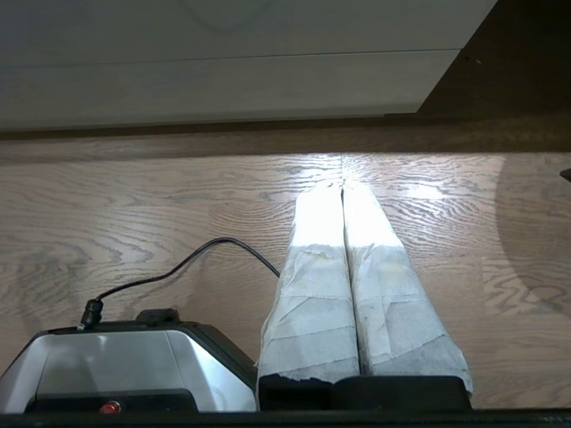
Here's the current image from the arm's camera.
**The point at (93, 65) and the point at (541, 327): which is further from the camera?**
point at (541, 327)

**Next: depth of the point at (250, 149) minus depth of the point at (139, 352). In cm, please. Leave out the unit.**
27.2

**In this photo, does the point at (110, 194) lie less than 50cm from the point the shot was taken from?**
No.

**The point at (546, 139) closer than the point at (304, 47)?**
No.

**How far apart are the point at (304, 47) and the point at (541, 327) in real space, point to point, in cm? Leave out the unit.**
75.4

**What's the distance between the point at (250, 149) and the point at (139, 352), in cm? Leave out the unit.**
47.7

